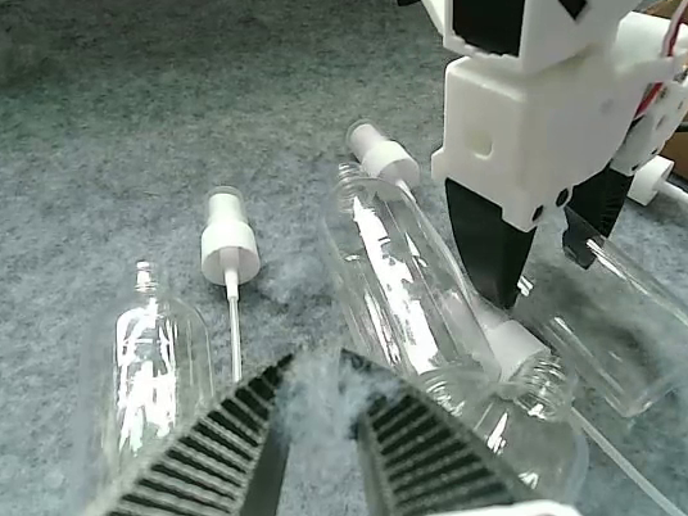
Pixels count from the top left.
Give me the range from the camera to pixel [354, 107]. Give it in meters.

0.319 meters

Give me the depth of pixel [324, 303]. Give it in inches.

9.2 inches

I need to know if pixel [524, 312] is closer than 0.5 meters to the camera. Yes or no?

yes

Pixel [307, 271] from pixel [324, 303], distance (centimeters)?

1.8 centimeters

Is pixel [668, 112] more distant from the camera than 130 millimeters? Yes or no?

yes

